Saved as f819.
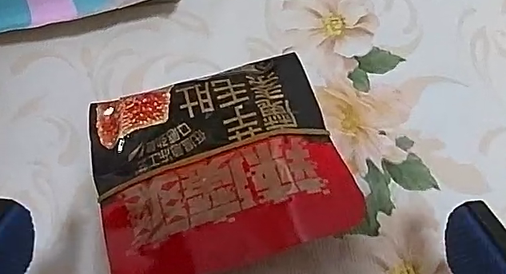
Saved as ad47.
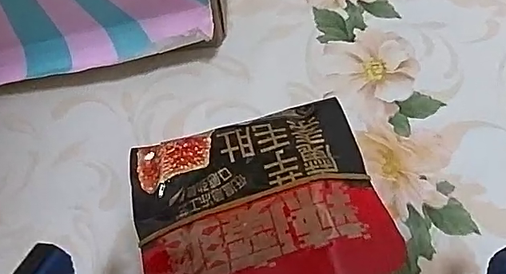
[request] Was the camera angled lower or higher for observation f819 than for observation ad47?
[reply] lower
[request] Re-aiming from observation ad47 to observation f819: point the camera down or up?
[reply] down
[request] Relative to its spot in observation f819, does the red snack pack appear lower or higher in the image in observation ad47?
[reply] lower
